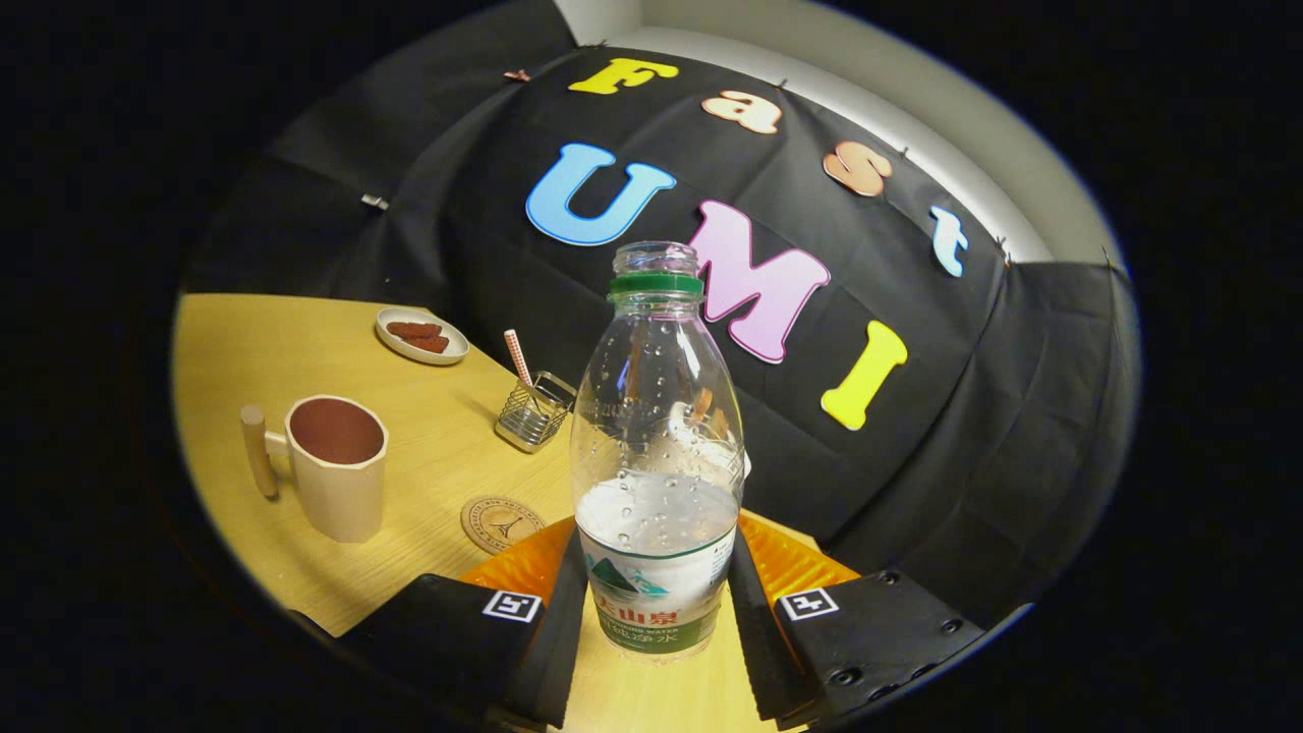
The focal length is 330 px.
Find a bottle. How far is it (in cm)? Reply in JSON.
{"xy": [658, 456], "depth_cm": 9.6}
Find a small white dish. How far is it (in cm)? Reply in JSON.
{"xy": [395, 314], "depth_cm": 55.0}
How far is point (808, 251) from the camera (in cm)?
66.6
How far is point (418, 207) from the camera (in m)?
0.668
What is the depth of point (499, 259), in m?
0.695
